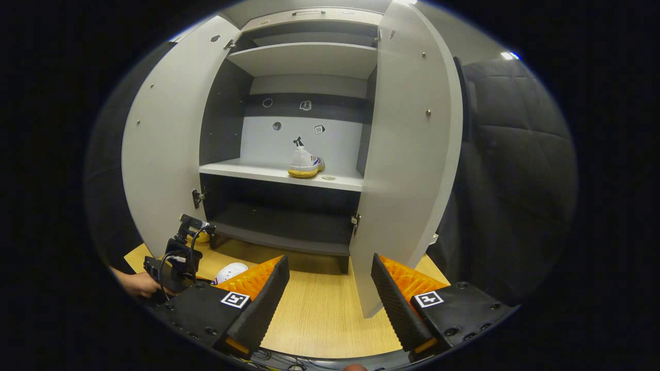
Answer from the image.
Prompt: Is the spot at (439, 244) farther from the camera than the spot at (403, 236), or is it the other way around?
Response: The spot at (439, 244) is the farther one.

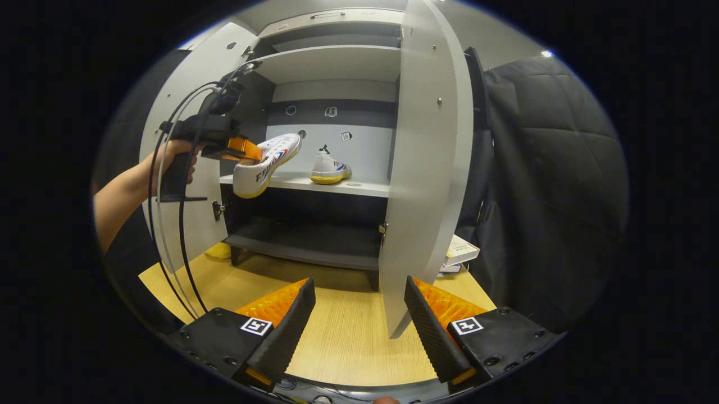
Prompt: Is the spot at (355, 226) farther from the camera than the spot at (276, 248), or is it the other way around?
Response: The spot at (355, 226) is the farther one.

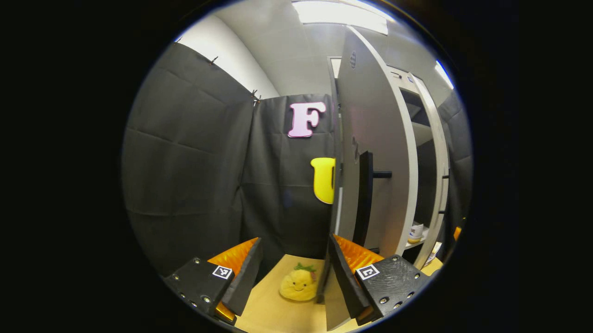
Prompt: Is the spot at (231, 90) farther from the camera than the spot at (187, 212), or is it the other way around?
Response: The spot at (231, 90) is the farther one.

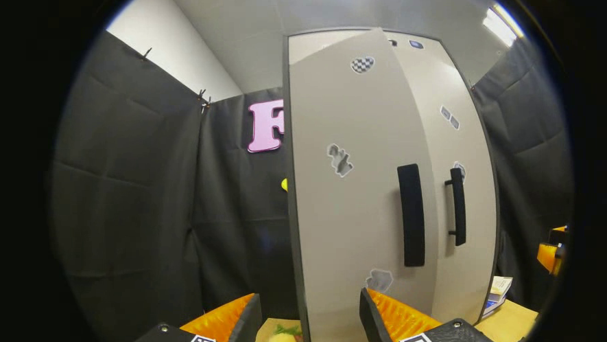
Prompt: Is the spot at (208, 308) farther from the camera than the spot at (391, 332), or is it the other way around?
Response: The spot at (208, 308) is the farther one.

